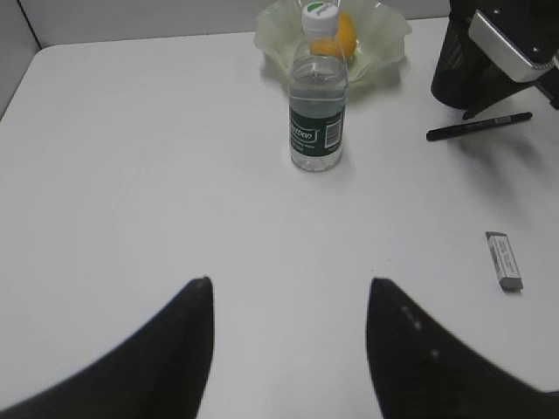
1. If the eraser and the bottle at pixel column 319, row 70 were swept leftward together in the camera's view, which of the bottle at pixel column 319, row 70 or the eraser would be at the back, liable to be bumped from behind?
the eraser
2. Keeping the eraser visible while masking the bottle at pixel column 319, row 70, from which side of the image should a card slide in: left or right?
left
